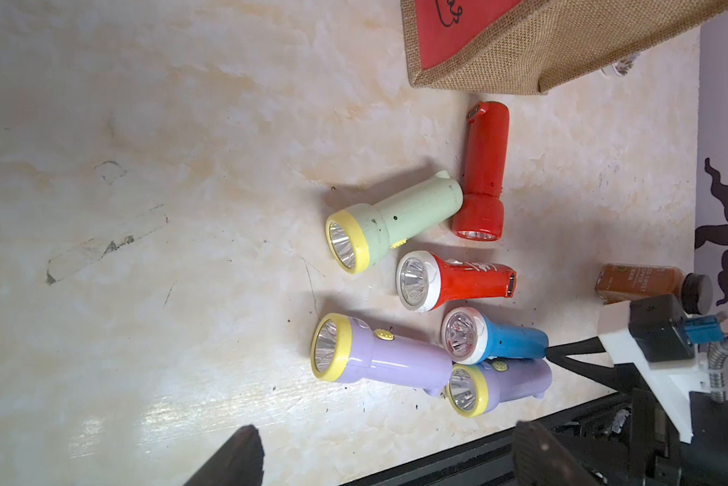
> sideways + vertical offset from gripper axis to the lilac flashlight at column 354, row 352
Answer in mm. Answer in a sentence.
To line the gripper up with the lilac flashlight at column 354, row 352 in its own frame, it should move 20 mm left and 78 mm down.
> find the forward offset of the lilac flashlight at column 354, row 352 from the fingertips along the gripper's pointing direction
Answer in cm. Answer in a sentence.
Measured along the approach axis, the fingertips are short of the lilac flashlight at column 354, row 352 by 12.4 cm.
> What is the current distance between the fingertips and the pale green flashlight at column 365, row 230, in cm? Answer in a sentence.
Measured from the fingertips, the pale green flashlight at column 365, row 230 is 16.1 cm away.
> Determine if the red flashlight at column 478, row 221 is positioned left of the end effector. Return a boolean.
False
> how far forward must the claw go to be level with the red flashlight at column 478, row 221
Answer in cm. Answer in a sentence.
The fingertips would draw even with the red flashlight at column 478, row 221 after a forward move of 22.3 cm.
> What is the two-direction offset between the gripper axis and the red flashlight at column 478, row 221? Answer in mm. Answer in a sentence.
To line the gripper up with the red flashlight at column 478, row 221 in its own frame, it should move 84 mm right and 27 mm down.
